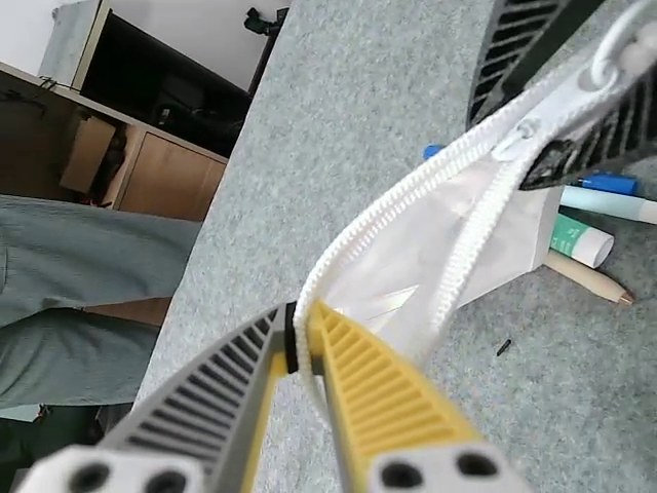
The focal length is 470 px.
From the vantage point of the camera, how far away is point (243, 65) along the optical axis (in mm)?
1713

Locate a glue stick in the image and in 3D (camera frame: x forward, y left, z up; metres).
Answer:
(581, 241), at (0.229, -0.129, 0.000)

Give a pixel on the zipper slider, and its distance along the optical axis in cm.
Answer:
[525, 127], 12.7 cm

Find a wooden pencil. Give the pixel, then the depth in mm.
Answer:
(591, 283), 229 mm

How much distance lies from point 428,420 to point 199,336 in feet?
1.172

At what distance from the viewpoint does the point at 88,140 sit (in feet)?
4.052

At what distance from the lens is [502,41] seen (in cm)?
13.1

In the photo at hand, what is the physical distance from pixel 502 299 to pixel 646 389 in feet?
0.248

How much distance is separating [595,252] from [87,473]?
231mm

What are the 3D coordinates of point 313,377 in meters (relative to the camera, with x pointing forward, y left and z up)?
(0.124, 0.001, -0.036)

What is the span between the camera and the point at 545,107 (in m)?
0.124

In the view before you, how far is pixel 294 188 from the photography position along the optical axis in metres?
0.364

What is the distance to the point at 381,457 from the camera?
2.88 inches

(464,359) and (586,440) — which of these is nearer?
(586,440)

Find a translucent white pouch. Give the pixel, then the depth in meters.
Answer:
(431, 257), 0.139 meters

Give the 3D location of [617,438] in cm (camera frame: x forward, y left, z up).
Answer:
(22.0, -14.2, -9.3)

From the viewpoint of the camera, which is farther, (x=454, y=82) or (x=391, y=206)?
(x=454, y=82)

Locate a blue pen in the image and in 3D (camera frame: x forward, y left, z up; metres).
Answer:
(606,186), at (0.230, -0.142, 0.027)

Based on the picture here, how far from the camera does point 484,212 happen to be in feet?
0.425

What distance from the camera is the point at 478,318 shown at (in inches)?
10.43

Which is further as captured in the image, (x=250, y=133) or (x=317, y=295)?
(x=250, y=133)

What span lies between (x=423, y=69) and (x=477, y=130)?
0.659ft
